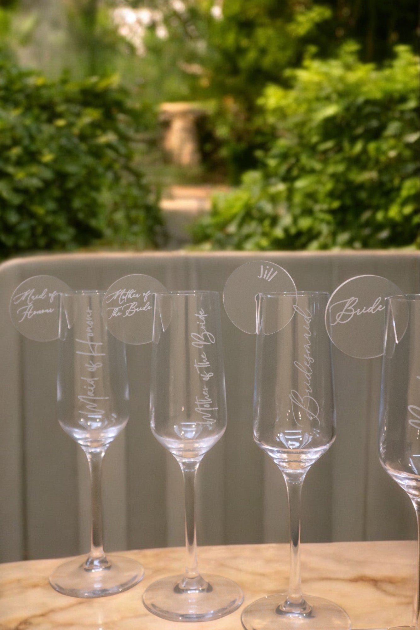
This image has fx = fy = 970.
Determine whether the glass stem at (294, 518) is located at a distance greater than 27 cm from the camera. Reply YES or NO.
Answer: YES
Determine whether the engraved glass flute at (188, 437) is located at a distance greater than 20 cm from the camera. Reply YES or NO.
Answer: YES
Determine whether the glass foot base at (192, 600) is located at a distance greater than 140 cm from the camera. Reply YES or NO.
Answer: NO
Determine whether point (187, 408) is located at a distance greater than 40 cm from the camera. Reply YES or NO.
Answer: YES
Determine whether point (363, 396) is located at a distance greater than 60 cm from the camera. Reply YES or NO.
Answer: YES
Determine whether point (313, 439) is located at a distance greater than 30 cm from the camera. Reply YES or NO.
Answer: YES
